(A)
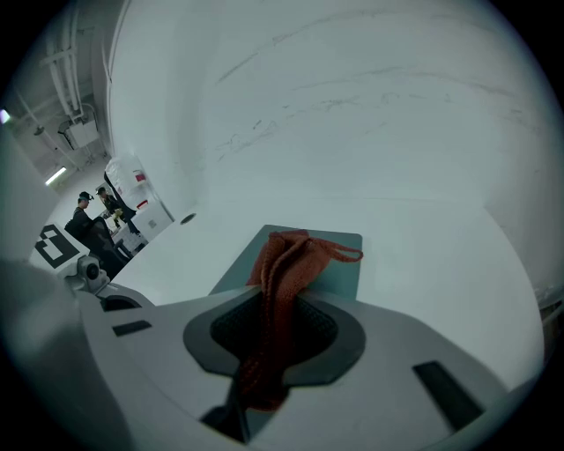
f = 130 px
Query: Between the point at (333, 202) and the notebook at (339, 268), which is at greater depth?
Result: the point at (333, 202)
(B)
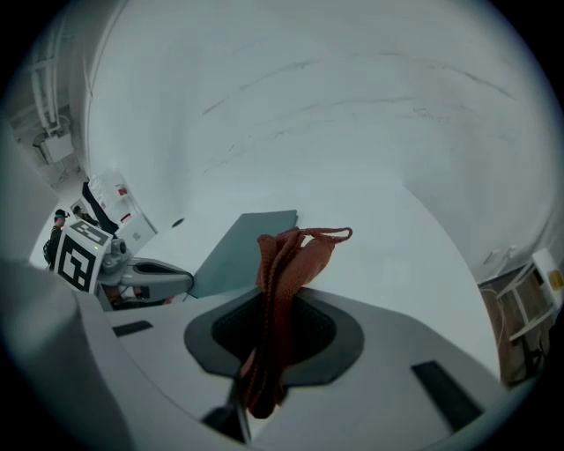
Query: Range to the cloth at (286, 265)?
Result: about 9.9 centimeters
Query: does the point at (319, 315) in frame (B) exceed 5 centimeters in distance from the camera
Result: yes
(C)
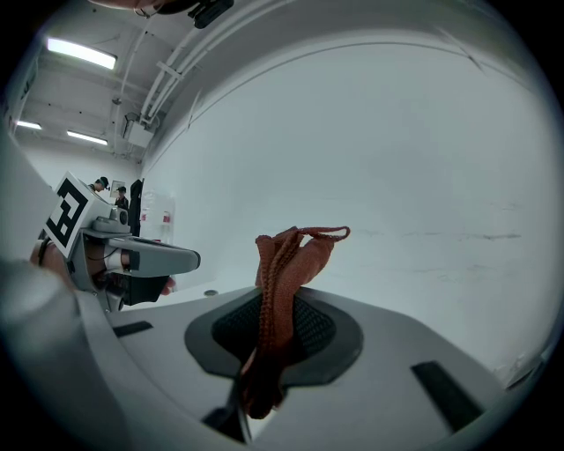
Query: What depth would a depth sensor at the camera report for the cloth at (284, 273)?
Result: about 9.4 centimeters
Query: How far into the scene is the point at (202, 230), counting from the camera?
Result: about 76.3 centimeters
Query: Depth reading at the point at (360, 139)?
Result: about 37.9 centimeters
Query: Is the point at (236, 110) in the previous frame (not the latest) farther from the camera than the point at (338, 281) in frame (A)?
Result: yes
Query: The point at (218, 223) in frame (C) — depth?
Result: about 68.6 centimeters
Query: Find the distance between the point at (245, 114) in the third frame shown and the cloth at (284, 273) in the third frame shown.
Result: about 92.6 centimeters
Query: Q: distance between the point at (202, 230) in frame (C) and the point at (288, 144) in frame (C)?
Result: about 69.9 centimeters
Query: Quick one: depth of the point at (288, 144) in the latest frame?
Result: about 51.1 centimeters
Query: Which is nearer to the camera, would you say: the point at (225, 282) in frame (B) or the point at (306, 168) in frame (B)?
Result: the point at (225, 282) in frame (B)
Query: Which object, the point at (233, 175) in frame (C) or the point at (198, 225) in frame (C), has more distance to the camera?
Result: the point at (198, 225) in frame (C)
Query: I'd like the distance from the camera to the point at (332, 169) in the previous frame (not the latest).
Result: about 31.3 centimeters
